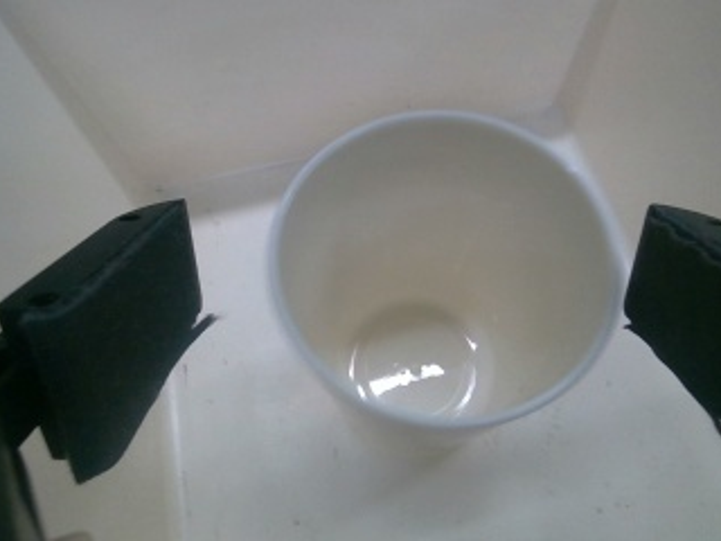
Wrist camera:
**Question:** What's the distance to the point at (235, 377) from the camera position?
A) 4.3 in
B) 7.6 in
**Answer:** B

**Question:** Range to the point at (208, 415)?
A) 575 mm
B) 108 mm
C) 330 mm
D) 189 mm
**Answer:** D

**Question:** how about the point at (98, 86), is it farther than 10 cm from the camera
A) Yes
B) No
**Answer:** A

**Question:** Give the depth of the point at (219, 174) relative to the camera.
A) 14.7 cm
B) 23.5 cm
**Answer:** B

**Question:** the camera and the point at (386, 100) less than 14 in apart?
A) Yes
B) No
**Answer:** A

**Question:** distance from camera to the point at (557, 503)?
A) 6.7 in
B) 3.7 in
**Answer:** A

